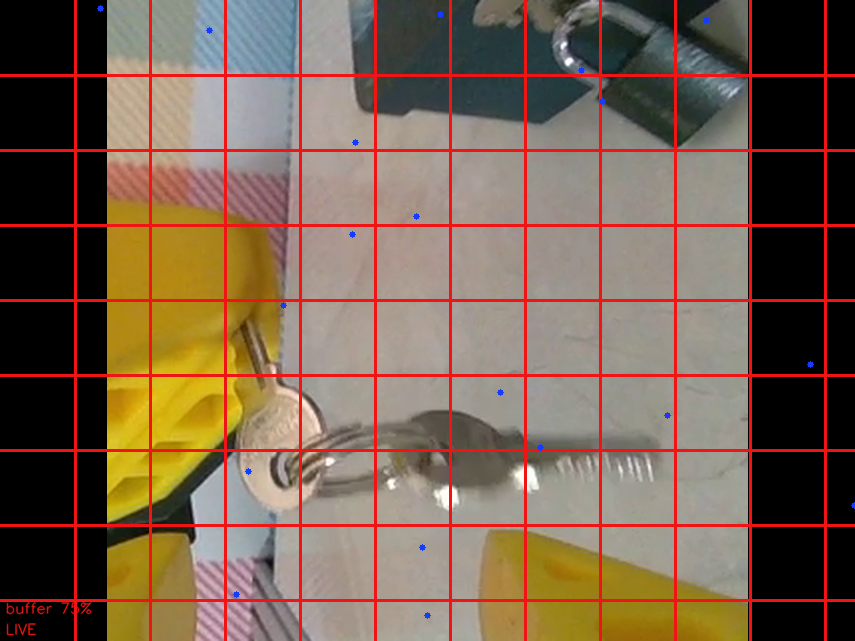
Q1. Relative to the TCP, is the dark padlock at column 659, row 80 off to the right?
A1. yep

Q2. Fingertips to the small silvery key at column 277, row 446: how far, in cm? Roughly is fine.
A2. around 2 centimetres

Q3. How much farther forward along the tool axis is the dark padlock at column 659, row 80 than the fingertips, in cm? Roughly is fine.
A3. around 15 centimetres

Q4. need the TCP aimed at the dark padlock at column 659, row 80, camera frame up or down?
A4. up

